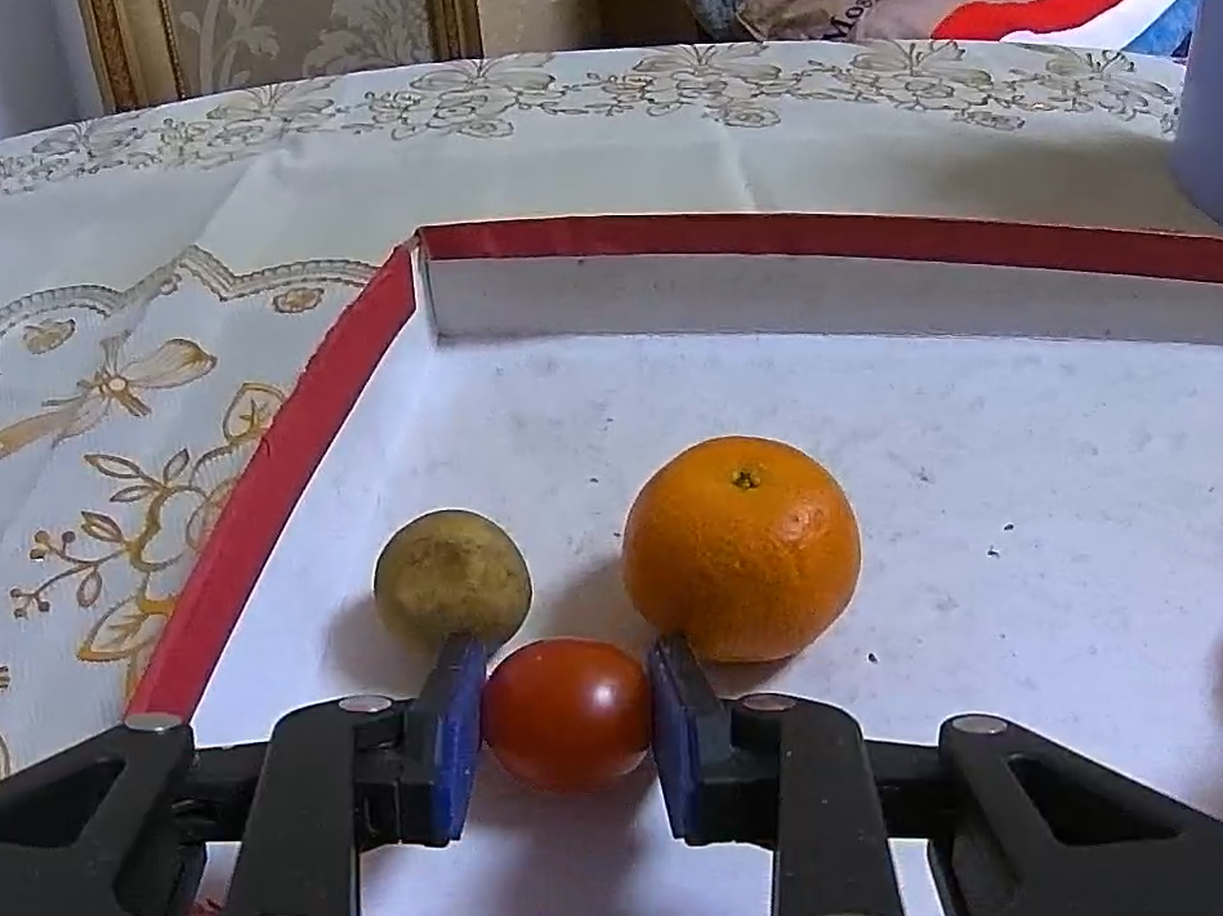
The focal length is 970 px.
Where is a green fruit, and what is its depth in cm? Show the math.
Location: (449, 572)
Edge pixels: (374, 578), (530, 582)
Size in the image = sqrt((530 - 374)^2 + (582 - 578)^2) = 156 px
Actual size ≈ 2.8 cm
Distance = focal length * actual size / size in the image = 970 * 2.8 / 156 = 17.4 cm
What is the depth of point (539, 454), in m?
0.229
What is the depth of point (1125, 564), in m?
0.182
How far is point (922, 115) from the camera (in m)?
0.407
